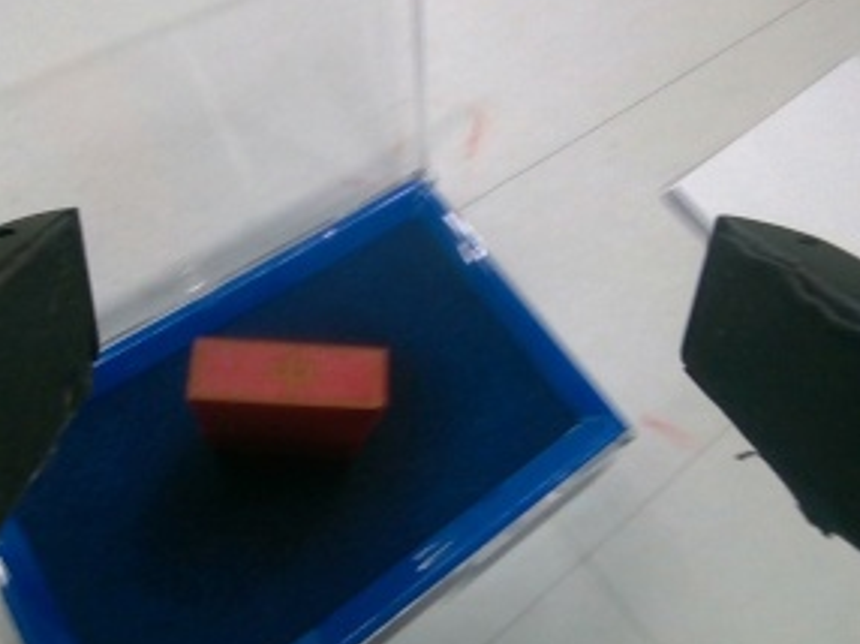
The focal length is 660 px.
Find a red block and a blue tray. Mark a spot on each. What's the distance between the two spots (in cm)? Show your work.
Red block: pixel (290, 392), depth ≈ 11.0 cm
Blue tray: pixel (491, 519), depth ≈ 14.1 cm
Gap in the image plane ≈ 5.2 cm
Depth gap = 14.1 − 11.0 = 3.1 cm
Total distance = √(gap in the image plane² + depth gap²) = √(5.2² + 3.1²) = 6.1 cm
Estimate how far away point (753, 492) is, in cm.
16.6
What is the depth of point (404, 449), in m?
0.147
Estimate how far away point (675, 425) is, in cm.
17.1
